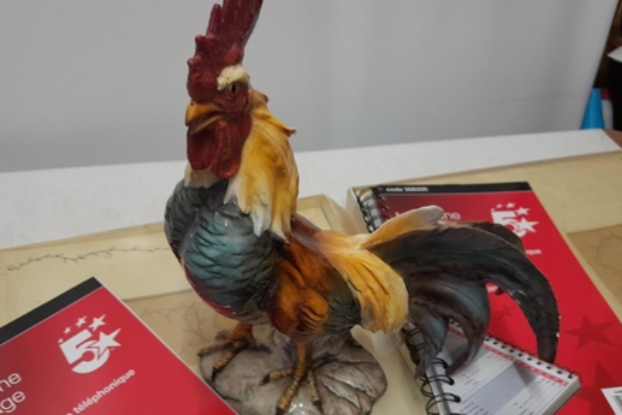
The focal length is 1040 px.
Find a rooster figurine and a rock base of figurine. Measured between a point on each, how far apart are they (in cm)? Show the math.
Rooster figurine: at (305, 257), depth ≈ 61.5 cm
Rock base of figurine: at (330, 371), depth ≈ 69.8 cm
Offset in the image plane ≈ 8.3 cm
Depth offset = 69.8 − 61.5 = 8.3 cm
Straight-line distance = √(offset in the image plane² + depth offset²) = √(8.3² + 8.3²) = 11.7 cm
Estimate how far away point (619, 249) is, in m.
0.807
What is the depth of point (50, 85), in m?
0.890
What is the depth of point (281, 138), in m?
0.591
